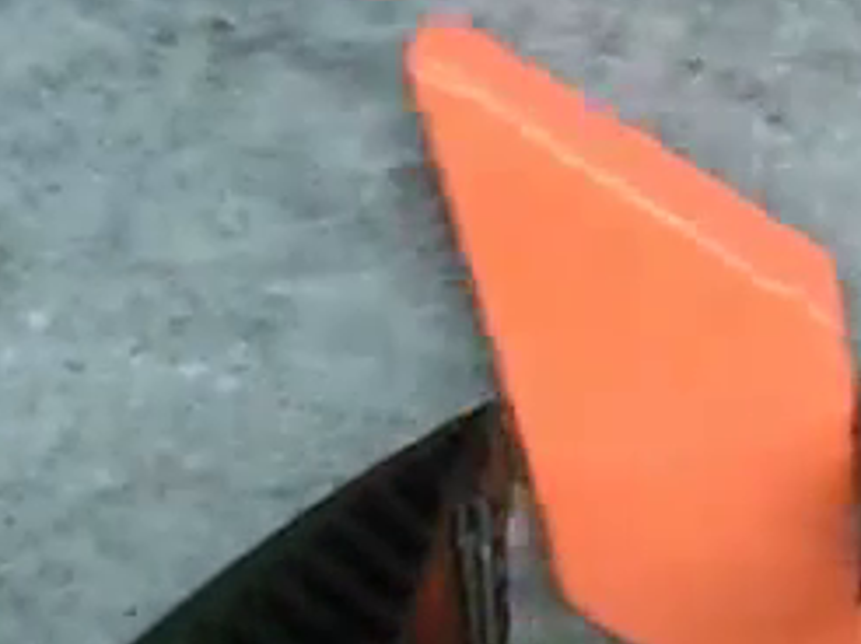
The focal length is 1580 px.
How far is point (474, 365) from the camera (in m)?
0.126
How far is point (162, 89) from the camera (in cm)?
11.6
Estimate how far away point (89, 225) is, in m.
0.121
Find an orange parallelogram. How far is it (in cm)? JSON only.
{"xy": [666, 330], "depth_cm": 11.8}
